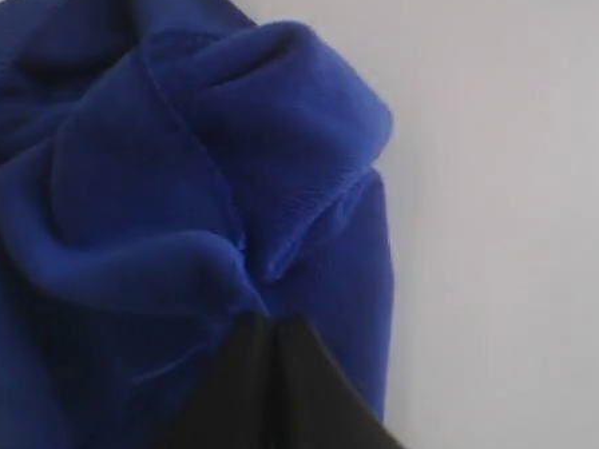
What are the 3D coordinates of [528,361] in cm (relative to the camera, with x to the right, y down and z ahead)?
(8.1, 4.9, 24.4)

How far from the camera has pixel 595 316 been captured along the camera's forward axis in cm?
24.5

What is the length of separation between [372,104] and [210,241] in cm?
8.2

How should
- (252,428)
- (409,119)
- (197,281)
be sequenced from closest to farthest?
1. (252,428)
2. (197,281)
3. (409,119)

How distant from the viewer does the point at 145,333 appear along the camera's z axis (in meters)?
0.225

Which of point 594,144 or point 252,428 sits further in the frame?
point 594,144

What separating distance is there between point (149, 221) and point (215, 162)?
0.097ft

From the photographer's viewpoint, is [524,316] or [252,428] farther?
[524,316]

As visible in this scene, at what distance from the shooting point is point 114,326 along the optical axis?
228mm

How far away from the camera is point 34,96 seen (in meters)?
0.269

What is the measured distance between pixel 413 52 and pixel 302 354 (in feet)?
0.660

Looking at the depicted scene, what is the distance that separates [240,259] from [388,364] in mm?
80

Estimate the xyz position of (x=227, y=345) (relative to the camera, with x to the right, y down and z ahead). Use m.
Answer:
(-0.011, 0.019, 0.102)

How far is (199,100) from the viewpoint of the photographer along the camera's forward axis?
221 millimetres

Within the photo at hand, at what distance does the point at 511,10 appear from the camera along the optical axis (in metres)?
0.273

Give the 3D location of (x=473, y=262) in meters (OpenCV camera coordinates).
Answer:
(0.065, 0.014, 0.253)

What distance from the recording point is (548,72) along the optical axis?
0.873 ft

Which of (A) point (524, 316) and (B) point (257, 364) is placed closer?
(B) point (257, 364)

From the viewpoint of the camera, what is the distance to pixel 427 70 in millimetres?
271

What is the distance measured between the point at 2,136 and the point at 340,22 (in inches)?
5.77

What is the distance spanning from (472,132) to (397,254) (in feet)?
0.188

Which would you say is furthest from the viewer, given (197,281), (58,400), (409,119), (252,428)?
(409,119)

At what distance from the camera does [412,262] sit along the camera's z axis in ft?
0.835
